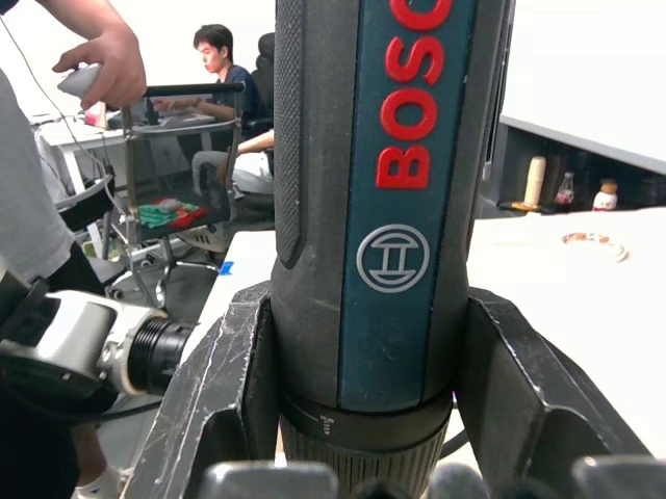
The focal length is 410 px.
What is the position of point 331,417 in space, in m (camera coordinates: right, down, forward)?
(-0.001, 0.032, 0.076)

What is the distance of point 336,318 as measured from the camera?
6.8 centimetres

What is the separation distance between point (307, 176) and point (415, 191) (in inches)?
0.66

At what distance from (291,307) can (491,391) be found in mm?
37

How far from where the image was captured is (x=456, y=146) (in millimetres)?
61

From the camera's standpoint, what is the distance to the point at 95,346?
28.8 cm

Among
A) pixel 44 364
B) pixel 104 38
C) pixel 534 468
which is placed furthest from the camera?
pixel 104 38

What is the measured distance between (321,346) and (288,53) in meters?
0.048

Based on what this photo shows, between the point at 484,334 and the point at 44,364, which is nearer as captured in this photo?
the point at 484,334

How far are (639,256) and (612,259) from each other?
1.76 inches

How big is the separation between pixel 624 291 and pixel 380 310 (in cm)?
58.6

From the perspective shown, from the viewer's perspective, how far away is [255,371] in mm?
64

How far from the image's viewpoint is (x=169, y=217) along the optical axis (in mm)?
1492

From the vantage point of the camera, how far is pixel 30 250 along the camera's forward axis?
1.951 ft

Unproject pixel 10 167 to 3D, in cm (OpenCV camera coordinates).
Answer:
(-43.6, -10.8, 53.0)

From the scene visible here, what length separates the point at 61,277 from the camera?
2.250 feet

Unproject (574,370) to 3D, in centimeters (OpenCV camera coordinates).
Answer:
(3.6, 1.9, 6.2)

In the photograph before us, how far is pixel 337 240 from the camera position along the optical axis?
0.209 feet

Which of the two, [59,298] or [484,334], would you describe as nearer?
[484,334]

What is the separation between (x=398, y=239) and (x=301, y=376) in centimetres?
3.2

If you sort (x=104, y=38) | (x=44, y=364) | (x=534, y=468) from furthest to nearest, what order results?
(x=104, y=38) > (x=44, y=364) > (x=534, y=468)

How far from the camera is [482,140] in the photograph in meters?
0.063
